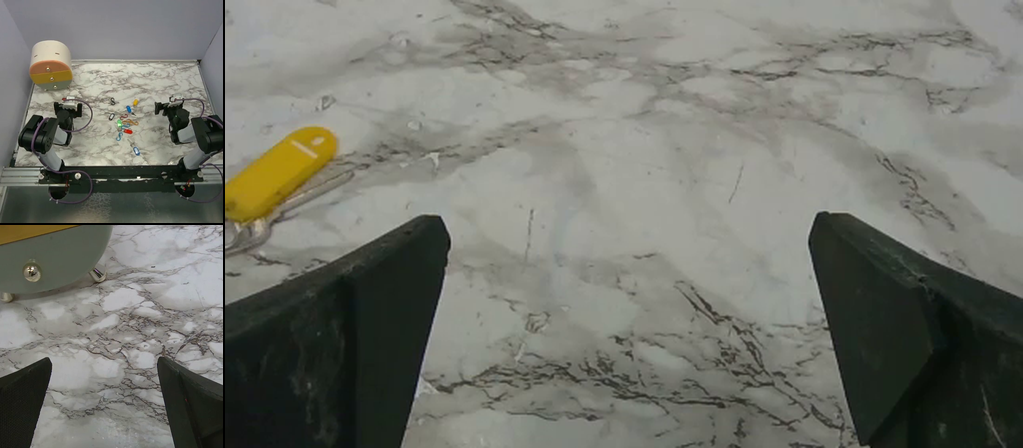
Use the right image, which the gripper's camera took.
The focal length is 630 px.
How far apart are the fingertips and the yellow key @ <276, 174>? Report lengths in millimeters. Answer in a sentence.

The straight-line distance between the gripper tips and the yellow key @ <276, 174> is 166 millimeters.

